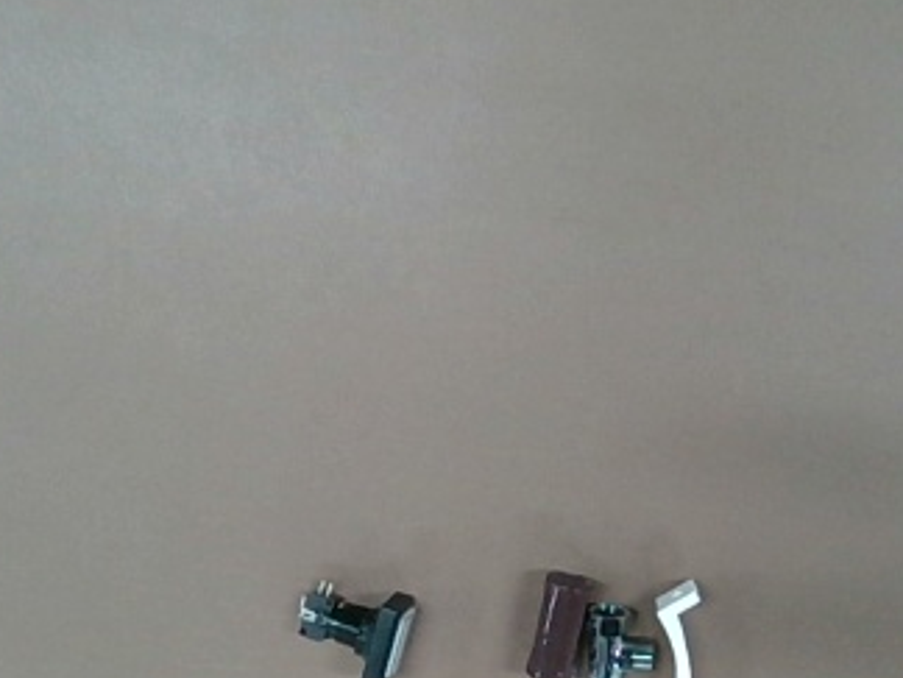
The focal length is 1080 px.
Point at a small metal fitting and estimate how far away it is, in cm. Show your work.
Pixel: (372, 631)
Opposite edges: (299, 626), (404, 641)
Size in pixels = √((404 - 299)² + (641 - 626)²) = 106 px
Real size ≈ 6.5 cm
Depth = focal length · real size / size in pixels = 1080 · 6.5 / 106 = 66.2 cm
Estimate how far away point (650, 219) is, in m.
0.596
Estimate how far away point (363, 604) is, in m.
0.651
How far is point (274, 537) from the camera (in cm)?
64.4
